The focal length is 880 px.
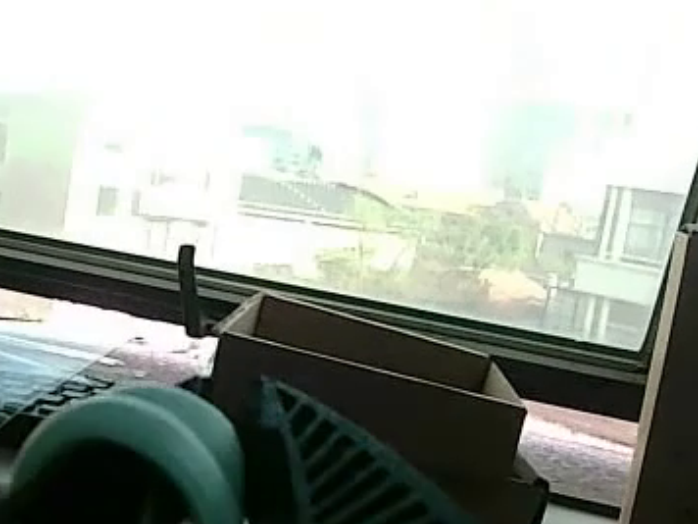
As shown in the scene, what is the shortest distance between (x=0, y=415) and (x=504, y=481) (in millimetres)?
238

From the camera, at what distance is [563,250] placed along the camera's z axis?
2.208 ft

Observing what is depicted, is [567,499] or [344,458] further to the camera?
[567,499]

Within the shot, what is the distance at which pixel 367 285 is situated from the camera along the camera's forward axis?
69.8 centimetres

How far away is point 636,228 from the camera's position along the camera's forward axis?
0.663m

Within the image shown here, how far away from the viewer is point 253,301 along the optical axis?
1.534ft

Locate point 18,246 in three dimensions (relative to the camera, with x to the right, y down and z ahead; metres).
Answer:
(-0.269, -0.013, 0.705)

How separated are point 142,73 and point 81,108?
0.197 feet

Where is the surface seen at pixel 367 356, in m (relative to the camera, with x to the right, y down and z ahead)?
(0.010, 0.052, 0.492)

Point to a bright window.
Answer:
[300,48]

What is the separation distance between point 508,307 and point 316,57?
0.783ft

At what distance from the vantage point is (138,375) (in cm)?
50.4

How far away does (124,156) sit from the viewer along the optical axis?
2.292ft

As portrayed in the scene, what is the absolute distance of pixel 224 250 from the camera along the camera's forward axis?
706 millimetres

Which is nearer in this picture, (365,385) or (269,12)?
(365,385)

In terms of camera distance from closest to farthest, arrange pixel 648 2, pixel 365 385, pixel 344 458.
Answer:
pixel 344 458 < pixel 365 385 < pixel 648 2

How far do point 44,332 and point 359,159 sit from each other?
26.7cm

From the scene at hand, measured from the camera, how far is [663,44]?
0.622 m
